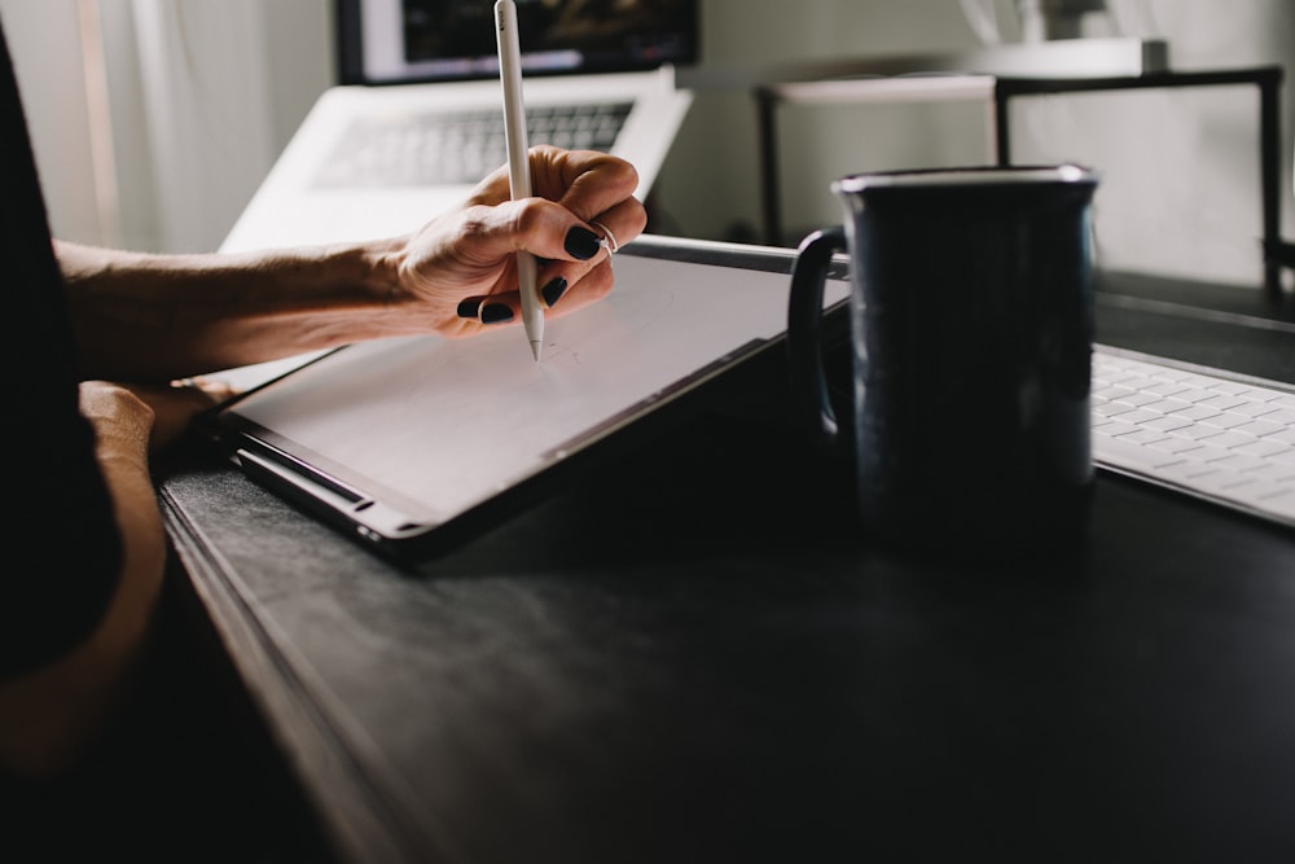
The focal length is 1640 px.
[INFO] the drawing tablet vs the laptop keyboard @ 457,144 farther: the laptop keyboard
[INFO] closest to lens, point 387,281 or the dark blue mug: the dark blue mug
[INFO] distance from the laptop keyboard @ 457,144 to the drawing tablet @ 496,399: 0.523 m
